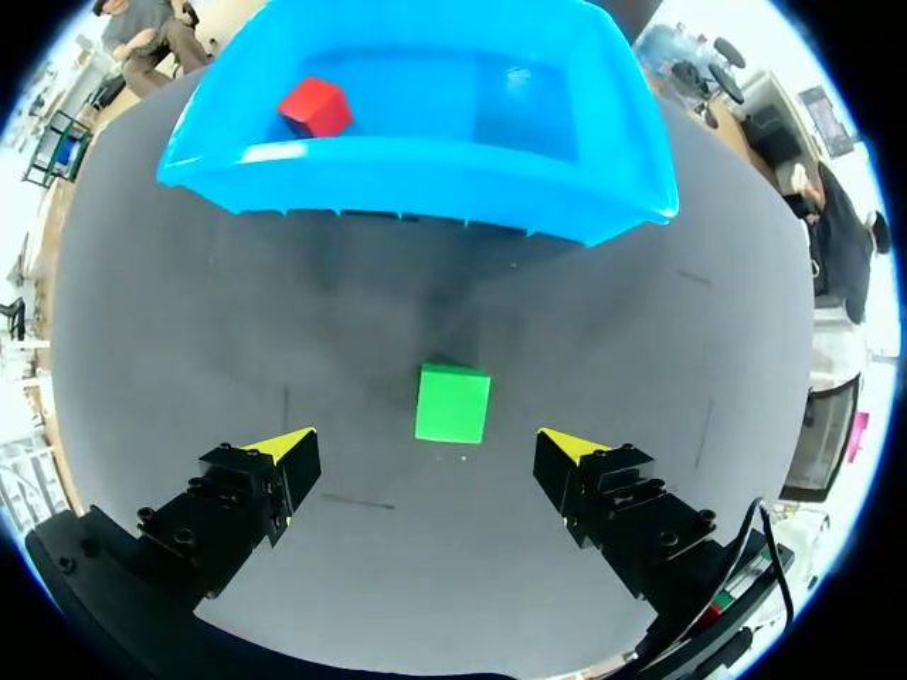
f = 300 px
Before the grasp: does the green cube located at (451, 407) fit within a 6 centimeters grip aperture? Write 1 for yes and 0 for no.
1
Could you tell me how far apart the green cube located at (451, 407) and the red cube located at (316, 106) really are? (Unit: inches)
roughly 6.5 inches
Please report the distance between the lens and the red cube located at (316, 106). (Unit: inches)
roughly 4.6 inches
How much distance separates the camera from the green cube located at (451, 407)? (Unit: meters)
roughly 0.122 meters
